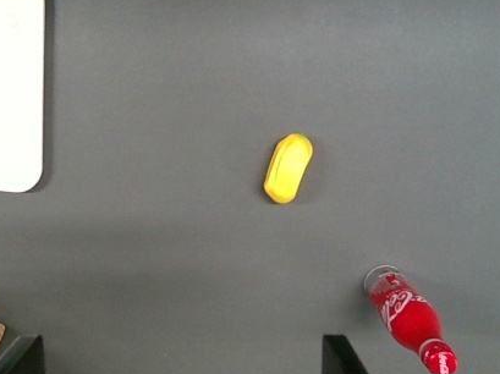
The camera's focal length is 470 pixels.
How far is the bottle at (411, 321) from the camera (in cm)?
48.9
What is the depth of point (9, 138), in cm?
59.2
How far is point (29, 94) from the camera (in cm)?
58.0
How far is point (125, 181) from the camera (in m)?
0.596
